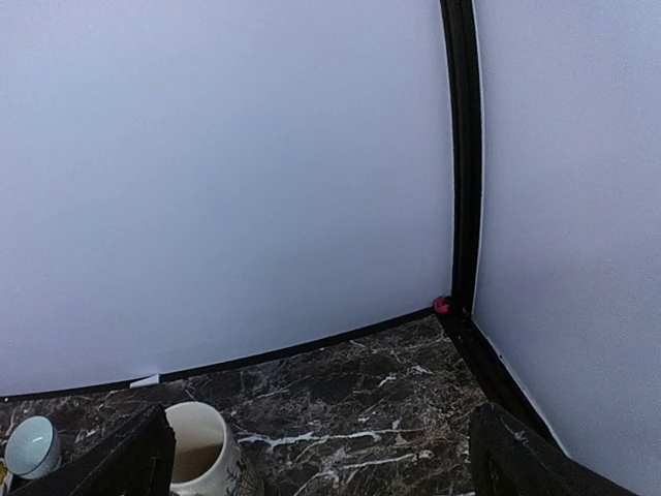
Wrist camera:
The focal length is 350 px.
Operator: how far away is the surface at [521, 296] from the camera in this shot
No need to be exact. Say it as you would aloud.
Robot: forty-one centimetres
Operator: Tell me the distance from the camera to the surface at [200, 327]. No need to be exact. Say it as you would aloud.
Robot: fifty-one centimetres
Operator: Quick check: how far is the surface at [194, 39] from the surface at [525, 406]? No need to be exact. Say it as you would aloud.
Robot: fifty-nine centimetres
Operator: Depth ordering question: the surface at [562, 330] in front of the surface at [408, 143] relative to the camera? Yes or no?
Robot: yes
Operator: Depth-wise, how much farther is the surface at [194, 39] than the surface at [511, 428]? No need to be exact. Say it as you would aloud.
Robot: twenty-five centimetres
Operator: Tell me the distance from the viewpoint to the surface at [525, 406]. No need to be exact. Say it as you would aloud.
Robot: thirty-seven centimetres
Operator: Can you measure the surface at [408, 143] to the surface at [521, 296]? No need to be exact. Say it as you would aloud.
Robot: twenty-five centimetres
Operator: need distance the surface at [200, 327] to the surface at [562, 330]
No need to be exact. Say it as you would aloud.
Robot: forty-nine centimetres
